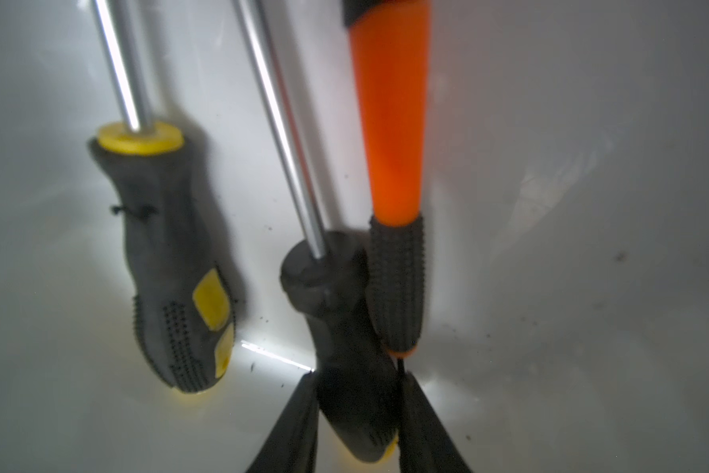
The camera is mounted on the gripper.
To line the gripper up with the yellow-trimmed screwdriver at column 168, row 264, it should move 5.3 centimetres to the left and 4.8 centimetres up.
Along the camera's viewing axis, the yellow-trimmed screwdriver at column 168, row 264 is 7.4 centimetres out.
